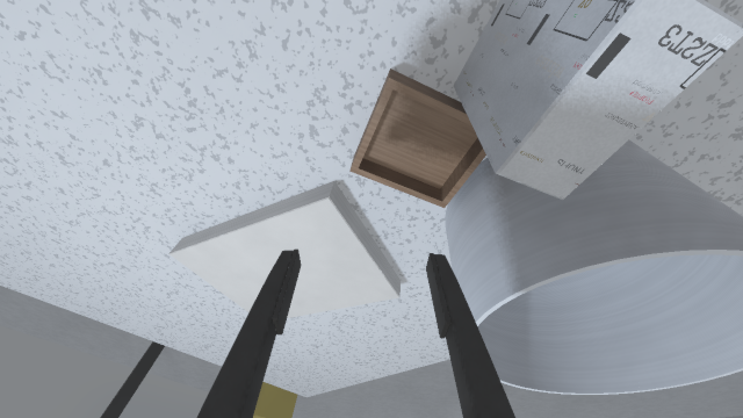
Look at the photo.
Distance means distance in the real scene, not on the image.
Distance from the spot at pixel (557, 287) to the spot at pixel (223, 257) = 30.4 centimetres
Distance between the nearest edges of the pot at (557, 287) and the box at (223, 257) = 6.3 centimetres
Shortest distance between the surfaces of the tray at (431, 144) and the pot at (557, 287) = 0.7 centimetres
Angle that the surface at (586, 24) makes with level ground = 90 degrees
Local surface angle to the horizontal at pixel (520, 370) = 90 degrees
